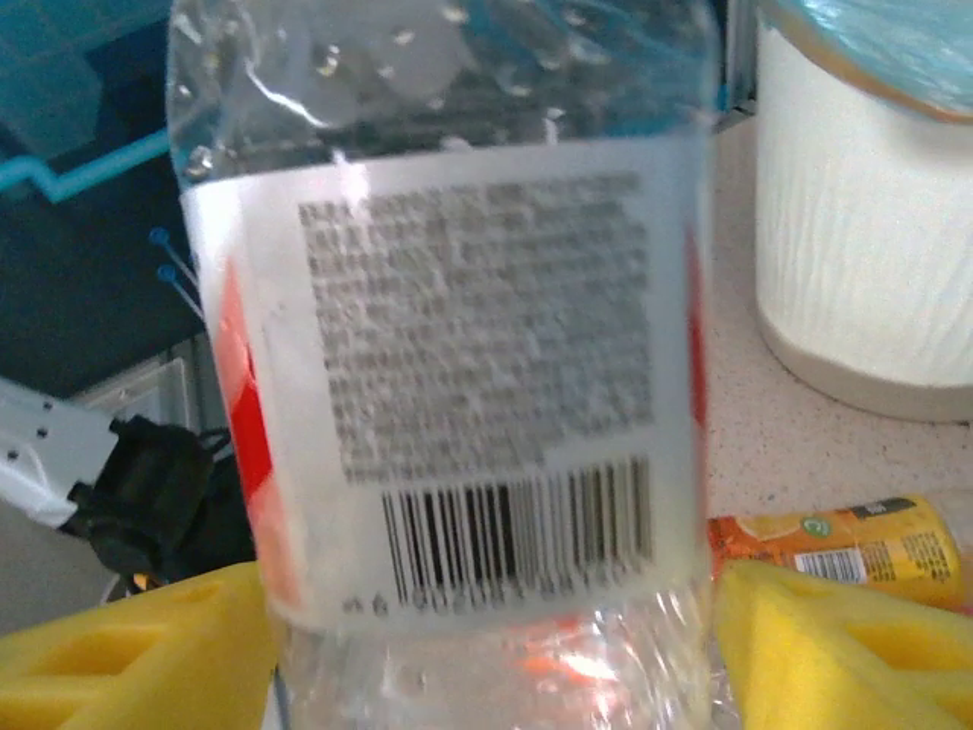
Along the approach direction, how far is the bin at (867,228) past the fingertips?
25.5 cm along the approach axis.
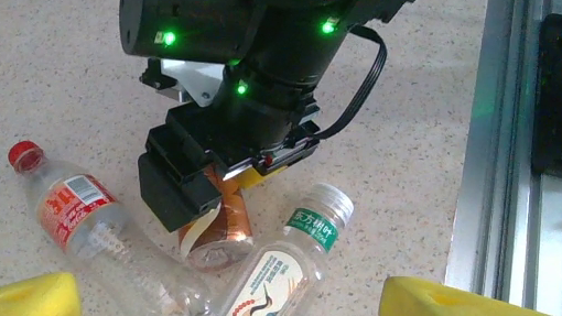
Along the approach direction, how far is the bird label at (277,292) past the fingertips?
15.3 cm along the approach axis.
